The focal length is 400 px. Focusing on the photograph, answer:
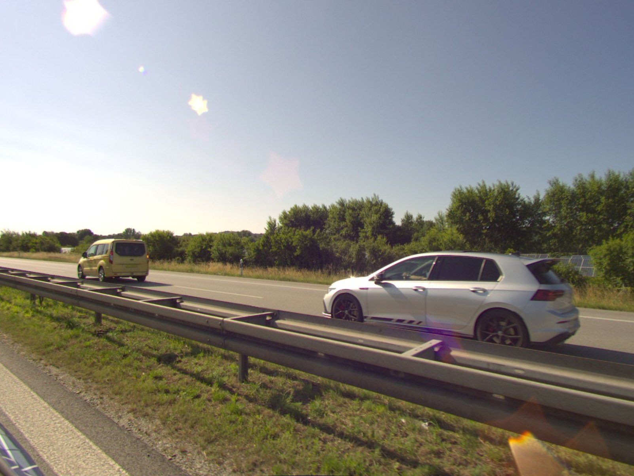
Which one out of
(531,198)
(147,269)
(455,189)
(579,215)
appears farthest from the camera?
(455,189)

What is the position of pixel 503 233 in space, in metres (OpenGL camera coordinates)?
(33.64, 0.76, -72.05)

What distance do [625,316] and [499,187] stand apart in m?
72.7

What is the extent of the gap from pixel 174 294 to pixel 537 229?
69.9 metres

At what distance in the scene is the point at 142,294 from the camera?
496 inches

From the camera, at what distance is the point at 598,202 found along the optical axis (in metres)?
60.2

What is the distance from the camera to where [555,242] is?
6457 centimetres

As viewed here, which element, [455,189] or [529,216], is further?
[455,189]

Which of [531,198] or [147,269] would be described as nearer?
[147,269]

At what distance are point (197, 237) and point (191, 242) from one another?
390 cm

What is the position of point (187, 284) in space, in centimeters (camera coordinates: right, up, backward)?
(-568, -199, -1719)

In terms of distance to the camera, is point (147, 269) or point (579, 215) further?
point (579, 215)

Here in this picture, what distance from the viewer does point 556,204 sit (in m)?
64.7

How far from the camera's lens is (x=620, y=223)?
57.8 m

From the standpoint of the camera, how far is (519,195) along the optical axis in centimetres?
7184

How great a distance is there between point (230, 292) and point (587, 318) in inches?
433

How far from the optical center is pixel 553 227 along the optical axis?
2629 inches

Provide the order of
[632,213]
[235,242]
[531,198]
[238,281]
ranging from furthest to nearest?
[531,198], [632,213], [235,242], [238,281]

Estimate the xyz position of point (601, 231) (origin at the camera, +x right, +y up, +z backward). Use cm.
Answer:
(4211, 96, -5933)

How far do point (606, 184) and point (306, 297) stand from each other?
64731mm

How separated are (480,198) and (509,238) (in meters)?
9.05

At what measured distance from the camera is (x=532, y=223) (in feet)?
234

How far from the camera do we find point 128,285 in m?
14.1
